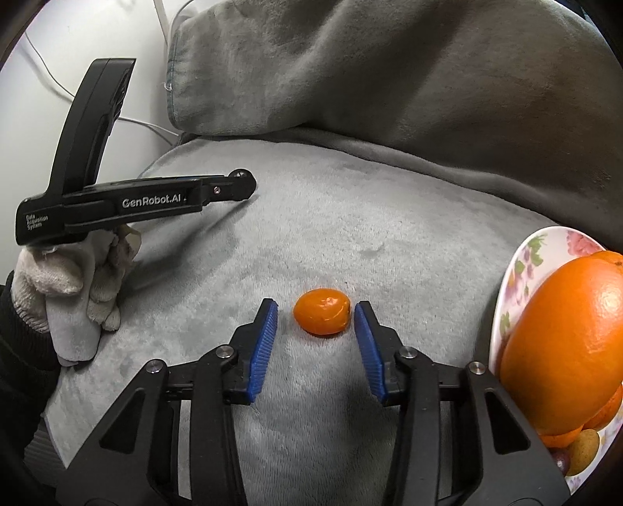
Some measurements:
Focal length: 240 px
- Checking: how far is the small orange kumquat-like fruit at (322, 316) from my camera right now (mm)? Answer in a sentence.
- Looking through the camera, the small orange kumquat-like fruit at (322, 316) is about 111 mm away.
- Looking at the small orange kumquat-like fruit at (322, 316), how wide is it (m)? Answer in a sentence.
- Measured across, the small orange kumquat-like fruit at (322, 316) comes to 0.030 m.
